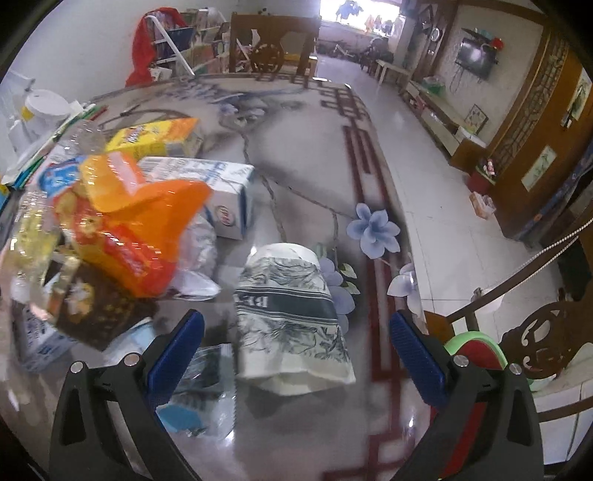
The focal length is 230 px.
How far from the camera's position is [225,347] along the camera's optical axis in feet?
0.470

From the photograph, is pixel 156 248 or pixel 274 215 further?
pixel 274 215

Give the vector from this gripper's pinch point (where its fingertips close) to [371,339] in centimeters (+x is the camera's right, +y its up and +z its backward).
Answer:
(5.6, -3.2, -3.0)

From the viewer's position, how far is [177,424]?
0.339 ft

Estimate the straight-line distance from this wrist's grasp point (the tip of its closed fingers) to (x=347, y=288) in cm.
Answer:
6.5

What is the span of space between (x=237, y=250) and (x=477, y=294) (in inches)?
25.07

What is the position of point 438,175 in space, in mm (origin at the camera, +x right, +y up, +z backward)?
(1256, 658, -1671)

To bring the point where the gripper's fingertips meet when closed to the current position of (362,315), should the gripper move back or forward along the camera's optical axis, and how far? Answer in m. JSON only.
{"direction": "forward", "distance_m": 0.040}

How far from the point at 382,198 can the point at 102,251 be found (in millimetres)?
264

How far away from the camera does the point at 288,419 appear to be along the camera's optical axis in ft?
0.401

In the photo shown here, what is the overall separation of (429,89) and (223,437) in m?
3.797

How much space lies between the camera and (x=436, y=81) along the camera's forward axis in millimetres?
2168

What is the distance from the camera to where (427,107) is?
212.4cm

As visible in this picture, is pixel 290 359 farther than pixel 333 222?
No

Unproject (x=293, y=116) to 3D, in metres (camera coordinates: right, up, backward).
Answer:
(-0.006, 0.214, -0.323)

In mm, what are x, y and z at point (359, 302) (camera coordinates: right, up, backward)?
(50, -43, -174)

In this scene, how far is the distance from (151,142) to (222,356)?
233 mm

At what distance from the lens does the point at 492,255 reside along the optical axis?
1.279m

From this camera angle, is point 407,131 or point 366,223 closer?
point 366,223

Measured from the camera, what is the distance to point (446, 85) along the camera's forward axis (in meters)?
2.048

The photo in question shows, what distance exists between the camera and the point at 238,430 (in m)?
0.113

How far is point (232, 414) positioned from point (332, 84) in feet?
2.080

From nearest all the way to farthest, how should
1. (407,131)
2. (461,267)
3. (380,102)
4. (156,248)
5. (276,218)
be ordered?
(156,248)
(276,218)
(461,267)
(407,131)
(380,102)

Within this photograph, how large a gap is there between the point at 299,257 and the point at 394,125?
8.510 feet

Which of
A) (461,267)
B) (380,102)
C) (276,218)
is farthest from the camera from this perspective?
(380,102)

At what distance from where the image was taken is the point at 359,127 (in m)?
0.333

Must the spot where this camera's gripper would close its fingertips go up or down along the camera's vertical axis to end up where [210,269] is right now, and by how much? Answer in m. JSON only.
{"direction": "up", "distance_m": 0.022}
